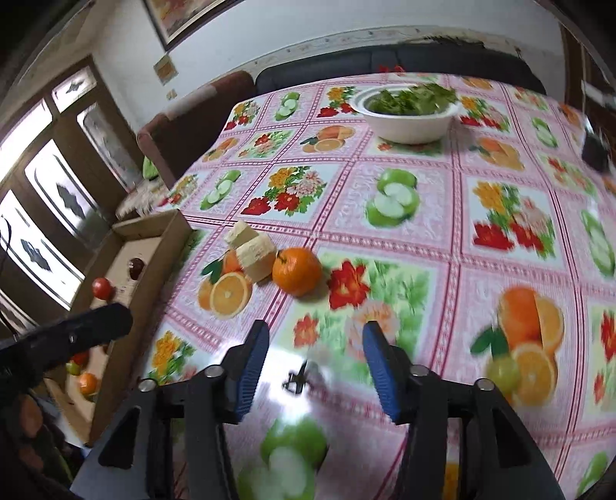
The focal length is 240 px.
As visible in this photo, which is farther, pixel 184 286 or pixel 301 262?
pixel 184 286

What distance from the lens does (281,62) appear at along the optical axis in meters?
1.243

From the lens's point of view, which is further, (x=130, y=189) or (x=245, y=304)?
(x=130, y=189)

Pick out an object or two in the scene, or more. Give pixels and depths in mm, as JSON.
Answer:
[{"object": "orange", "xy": [297, 271], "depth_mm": 161}]

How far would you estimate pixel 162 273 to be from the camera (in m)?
0.231

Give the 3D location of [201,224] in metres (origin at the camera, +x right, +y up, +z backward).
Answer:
(-0.151, 0.055, -0.288)

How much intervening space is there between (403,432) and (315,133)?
1.308 feet

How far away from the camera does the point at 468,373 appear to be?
11.0cm

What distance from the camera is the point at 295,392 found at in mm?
136

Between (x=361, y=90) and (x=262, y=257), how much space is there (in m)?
0.382

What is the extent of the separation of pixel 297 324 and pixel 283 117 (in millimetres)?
413

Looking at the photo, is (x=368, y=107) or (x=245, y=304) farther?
(x=368, y=107)

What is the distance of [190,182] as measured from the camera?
1.265ft

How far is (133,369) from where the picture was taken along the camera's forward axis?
174 millimetres

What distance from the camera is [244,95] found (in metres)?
1.372

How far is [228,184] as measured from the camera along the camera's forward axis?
0.325 m

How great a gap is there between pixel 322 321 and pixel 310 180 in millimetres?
172

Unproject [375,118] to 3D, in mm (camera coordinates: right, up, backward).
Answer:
(70, 168, -228)
